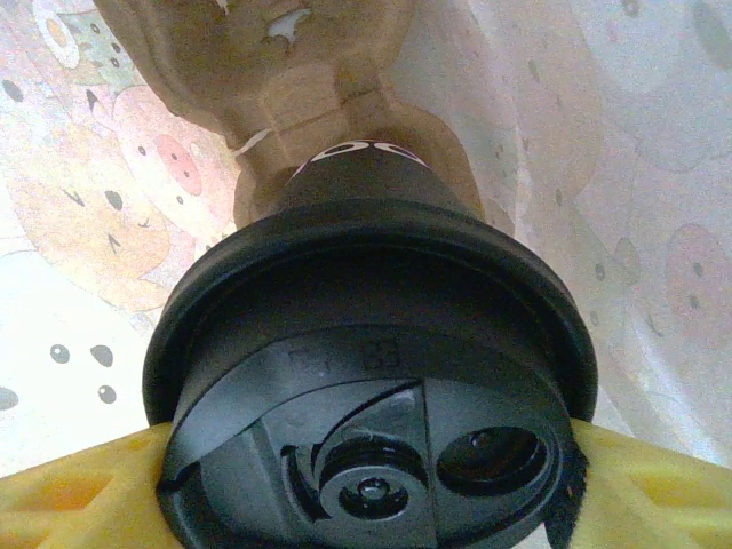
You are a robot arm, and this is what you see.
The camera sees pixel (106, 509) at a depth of 6.1 cm.
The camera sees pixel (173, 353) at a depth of 8.4 cm.
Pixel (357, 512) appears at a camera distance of 7.5 cm.
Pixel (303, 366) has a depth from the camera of 6.4 cm.
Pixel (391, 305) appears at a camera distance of 6.7 cm.
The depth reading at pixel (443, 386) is 6.5 cm.
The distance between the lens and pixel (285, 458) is 7.1 cm.
